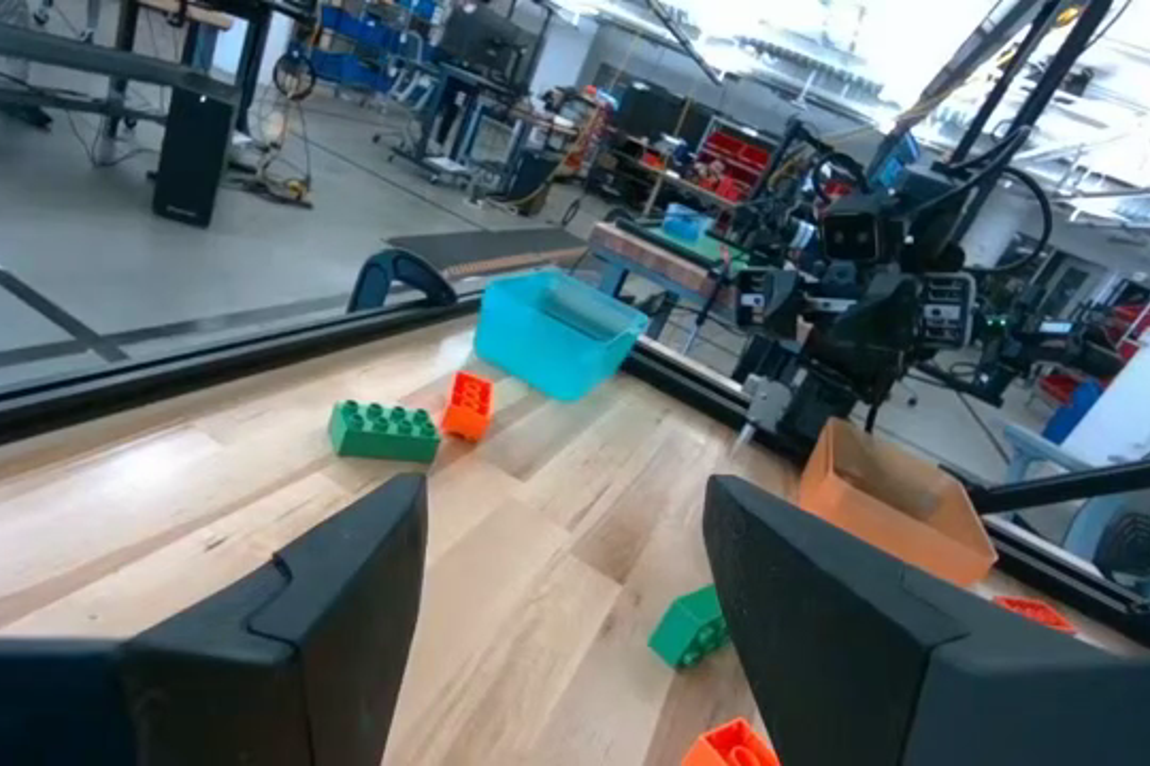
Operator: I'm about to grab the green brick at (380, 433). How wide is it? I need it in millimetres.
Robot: 36
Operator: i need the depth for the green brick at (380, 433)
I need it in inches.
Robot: 16.8
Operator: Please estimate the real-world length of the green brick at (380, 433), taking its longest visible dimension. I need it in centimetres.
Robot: 6.7
